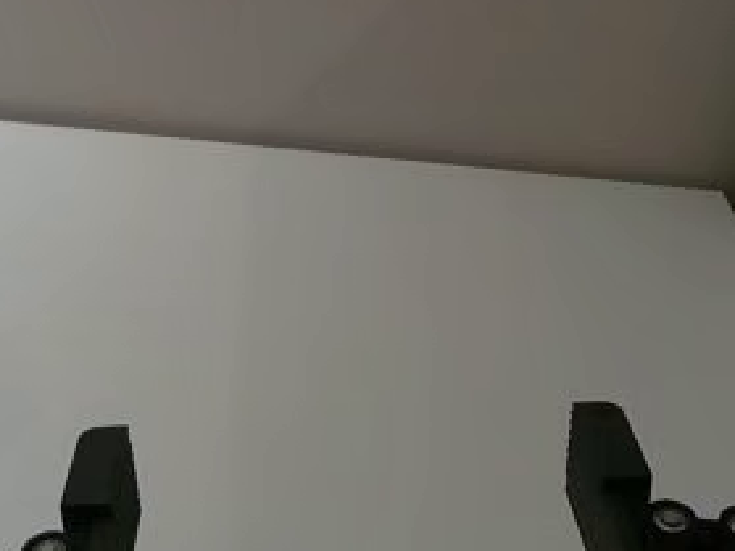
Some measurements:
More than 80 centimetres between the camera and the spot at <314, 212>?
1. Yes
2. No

2

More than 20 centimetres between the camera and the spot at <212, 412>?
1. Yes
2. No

1

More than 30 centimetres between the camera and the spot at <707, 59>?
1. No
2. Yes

2

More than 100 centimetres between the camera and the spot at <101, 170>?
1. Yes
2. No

2

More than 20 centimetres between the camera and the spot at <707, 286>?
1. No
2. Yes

2

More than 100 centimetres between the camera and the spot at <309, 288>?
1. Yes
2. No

2

